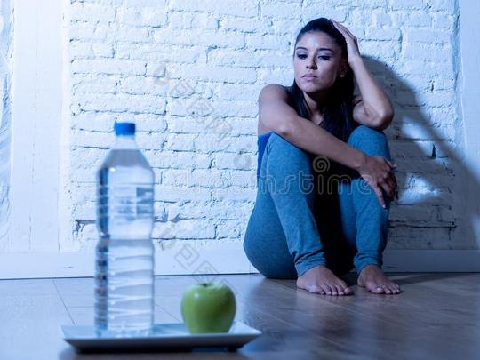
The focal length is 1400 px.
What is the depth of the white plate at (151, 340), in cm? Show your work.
Edge pixels: (64, 338), (261, 335)
True size ≈ 34.5 cm
Size in pixels = √((261 − 64)² + (338 − 335)²) = 197 px
Distance from the camera = focal length × true size ÷ size in pixels = 1400 × 34.5 ÷ 197 = 245.2 cm
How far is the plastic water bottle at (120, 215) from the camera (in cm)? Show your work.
Edge pixels: (124, 122), (124, 335)
True size ≈ 39.3 cm
Size in pixels = 335 − 122 = 213 px
Distance from the camera = focal length × true size ÷ size in pixels = 1400 × 39.3 ÷ 213 = 258.3 cm
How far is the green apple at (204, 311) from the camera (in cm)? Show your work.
Edge pixels: (180, 307), (236, 307)
True size ≈ 9.9 cm
Size in pixels = 236 − 180 = 56 px
Distance from the camera = focal length × true size ÷ size in pixels = 1400 × 9.9 ÷ 56 = 247.5 cm
